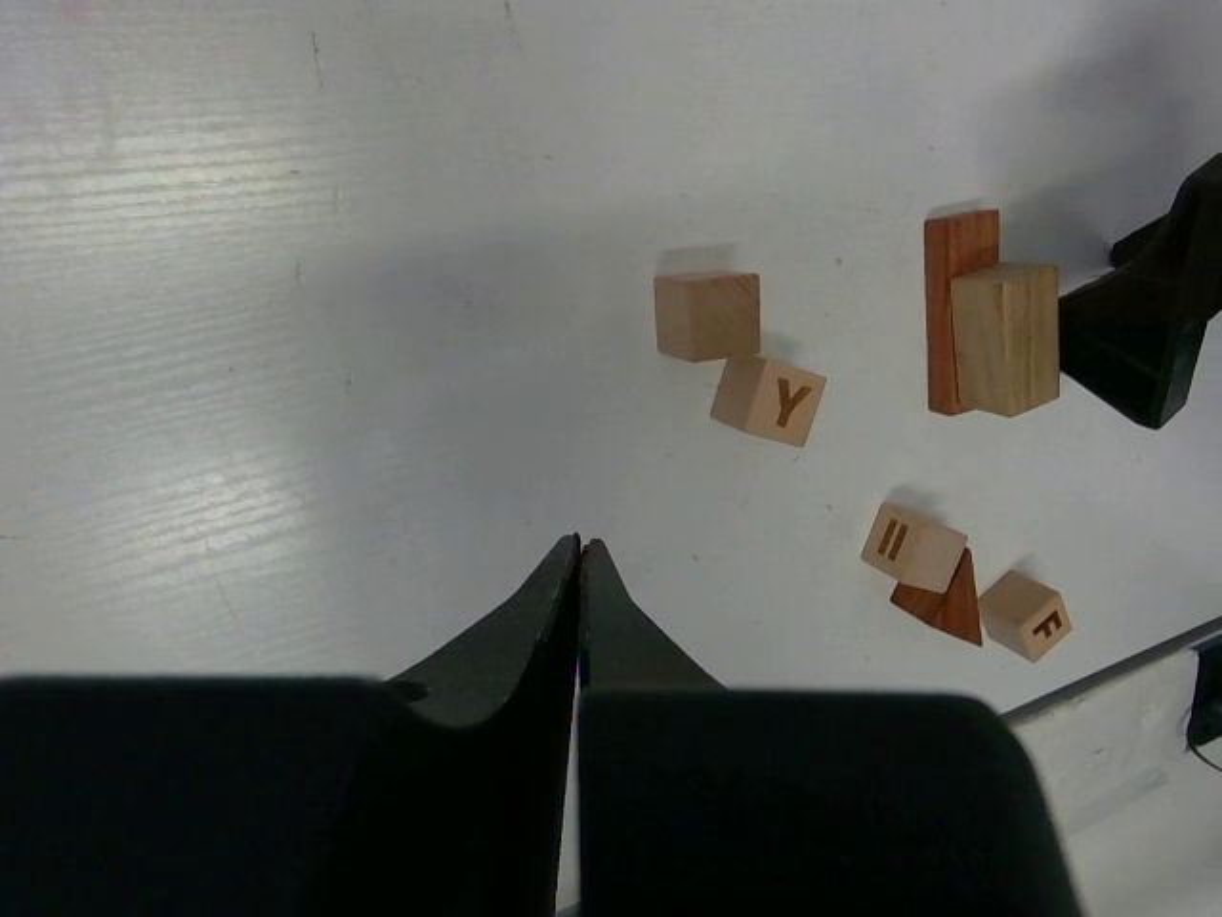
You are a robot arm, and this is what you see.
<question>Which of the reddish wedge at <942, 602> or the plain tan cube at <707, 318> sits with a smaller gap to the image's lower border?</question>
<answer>The reddish wedge.</answer>
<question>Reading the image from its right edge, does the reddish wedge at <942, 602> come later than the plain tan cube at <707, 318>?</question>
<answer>No.</answer>
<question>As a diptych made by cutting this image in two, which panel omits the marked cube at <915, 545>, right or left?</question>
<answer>Left.</answer>
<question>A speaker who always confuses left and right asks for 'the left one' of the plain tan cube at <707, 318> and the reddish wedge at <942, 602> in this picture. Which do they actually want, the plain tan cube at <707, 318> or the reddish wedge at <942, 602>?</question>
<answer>The reddish wedge.</answer>
